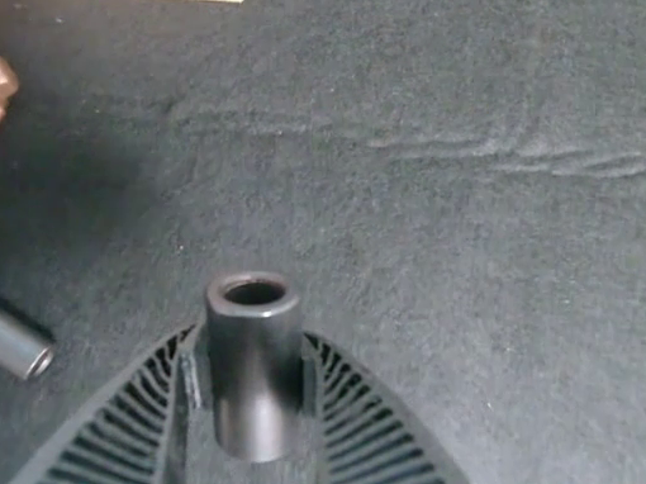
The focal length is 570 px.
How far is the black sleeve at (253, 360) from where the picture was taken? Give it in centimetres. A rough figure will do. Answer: around 12 cm
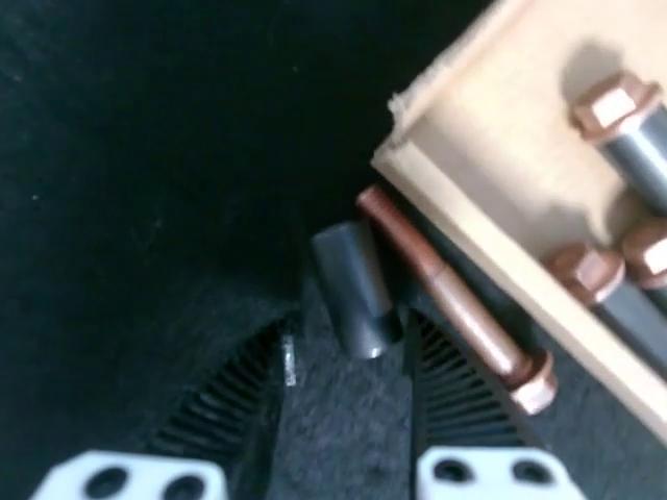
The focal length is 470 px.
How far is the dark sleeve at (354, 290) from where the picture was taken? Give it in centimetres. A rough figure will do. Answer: around 12 cm
